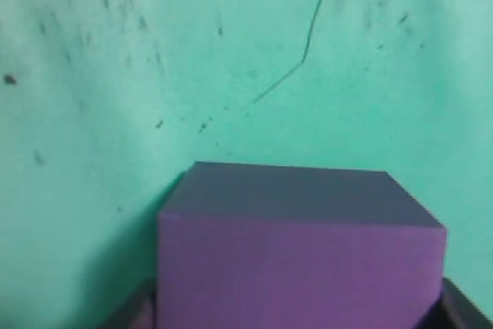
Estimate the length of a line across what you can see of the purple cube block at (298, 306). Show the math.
True size ≈ 5.3 cm
Edges: (157, 304), (427, 309)
Size in the image = √((427 − 157)² + (309 − 304)²) = 270 px
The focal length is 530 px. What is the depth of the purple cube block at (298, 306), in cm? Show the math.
Distance from the camera = focal length × true size / size in the image = 530 × 5.3 / 270 = 10.4 cm
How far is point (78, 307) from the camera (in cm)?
16.8
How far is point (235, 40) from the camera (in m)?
0.15
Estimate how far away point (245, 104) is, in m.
0.15
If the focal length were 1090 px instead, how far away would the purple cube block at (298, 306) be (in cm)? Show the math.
Distance from the camera = focal length × true size / size in the image = 1090 × 5.3 / 270 = 21.4 cm
